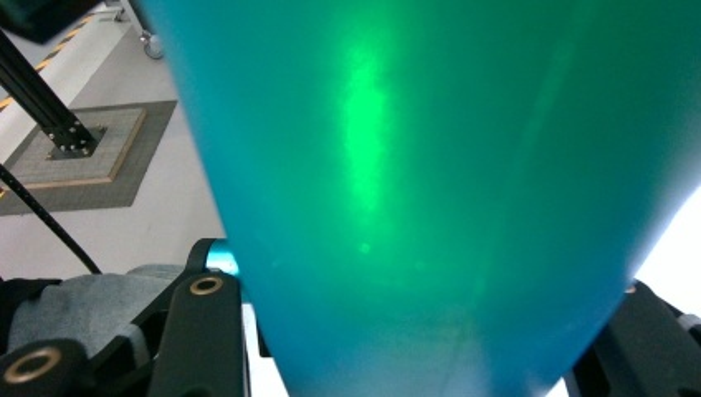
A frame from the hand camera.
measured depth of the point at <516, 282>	5.2 centimetres
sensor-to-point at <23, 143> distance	141.3 centimetres
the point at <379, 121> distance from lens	3.9 centimetres
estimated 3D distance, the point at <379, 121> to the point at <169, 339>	5.4 centimetres
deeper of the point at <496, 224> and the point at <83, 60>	the point at <83, 60>
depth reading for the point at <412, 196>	4.4 centimetres
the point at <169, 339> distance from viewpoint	6.3 centimetres
